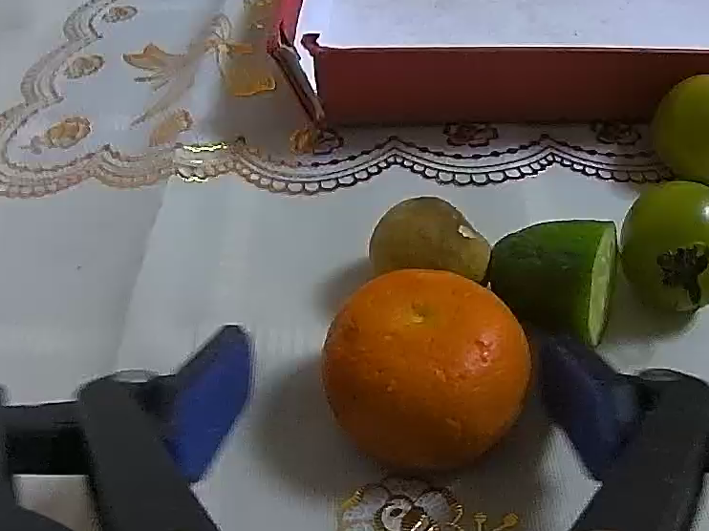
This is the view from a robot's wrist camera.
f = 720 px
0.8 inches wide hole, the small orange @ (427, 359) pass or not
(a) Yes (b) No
(b) No
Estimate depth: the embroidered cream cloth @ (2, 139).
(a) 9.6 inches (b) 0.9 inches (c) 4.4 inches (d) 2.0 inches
(a) 9.6 inches
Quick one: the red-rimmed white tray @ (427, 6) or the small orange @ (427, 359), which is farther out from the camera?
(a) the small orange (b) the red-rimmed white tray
(b) the red-rimmed white tray
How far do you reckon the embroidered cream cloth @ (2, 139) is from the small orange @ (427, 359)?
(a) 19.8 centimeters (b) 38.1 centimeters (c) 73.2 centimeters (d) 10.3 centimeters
(a) 19.8 centimeters
